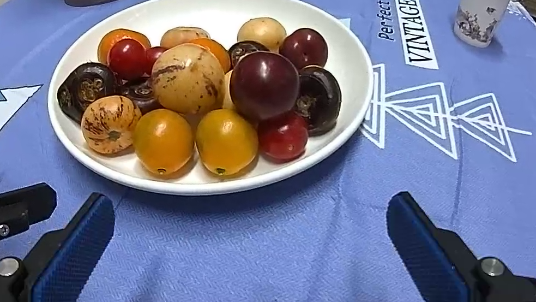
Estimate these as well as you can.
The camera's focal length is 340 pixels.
**Is a finger opening of 0.02 m too small for the fruit at pixel (195, 93)?
A) No B) Yes**
B

**If the plate at pixel (356, 93) were picked up and set down at the fruit at pixel (195, 93), which way would it have moved across the image: left or right?
A) right B) left**
B

**From the camera's view, to reach the blue cloth at pixel (309, 289), which way must the fruit at pixel (195, 93) travel horizontally?
A) right B) left**
A

